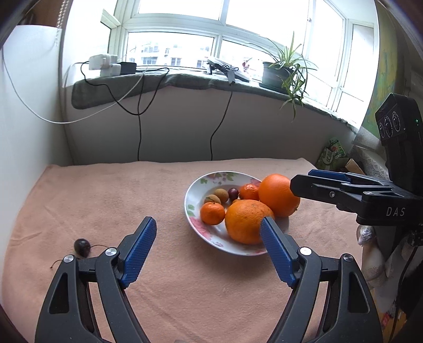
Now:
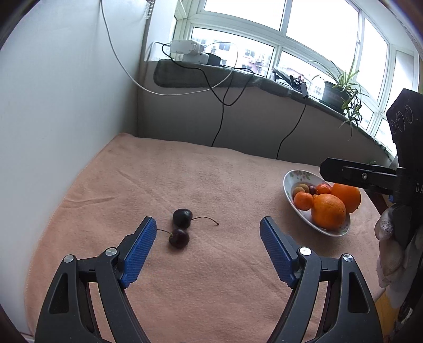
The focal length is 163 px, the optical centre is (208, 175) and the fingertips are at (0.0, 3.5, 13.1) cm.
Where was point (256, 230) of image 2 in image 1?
[152, 254]
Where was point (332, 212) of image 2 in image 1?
[246, 226]
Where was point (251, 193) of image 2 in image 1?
[153, 210]
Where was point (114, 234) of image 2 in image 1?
[41, 265]
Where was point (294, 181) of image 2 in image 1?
[208, 187]
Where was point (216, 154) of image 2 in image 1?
[125, 171]
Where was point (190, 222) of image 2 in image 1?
[88, 250]
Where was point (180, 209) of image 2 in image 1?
[79, 239]
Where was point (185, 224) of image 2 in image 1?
[84, 254]
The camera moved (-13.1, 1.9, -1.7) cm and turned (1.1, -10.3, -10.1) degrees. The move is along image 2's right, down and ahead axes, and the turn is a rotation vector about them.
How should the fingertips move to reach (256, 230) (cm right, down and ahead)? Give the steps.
Match in image 1: (152, 254)
Lens distortion: too large to triangulate
Estimated depth ~ 22.3 cm
Right of the camera ~ 7.1 cm
Down from the camera ~ 8.1 cm
From the fingertips = (right, down, depth) - fingertips = (7.1, 8.1, 22.3) - (0.0, 3.5, 13.1) = (7.1, 4.6, 9.2) cm
If I closed now, would that point be between the fingertips? no
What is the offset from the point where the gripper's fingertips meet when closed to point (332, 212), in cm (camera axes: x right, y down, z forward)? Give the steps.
Match in image 1: (246, 226)
Lens distortion: too large to triangulate
Estimated depth ~ 20.0 cm
Right of the camera ~ 20.0 cm
Down from the camera ~ 5.9 cm
From the fingertips = (right, down, depth) - fingertips = (20.0, 5.9, 20.0) - (0.0, 3.5, 13.1) = (20.0, 2.4, 6.9) cm
If I closed now, would that point be between the fingertips? no
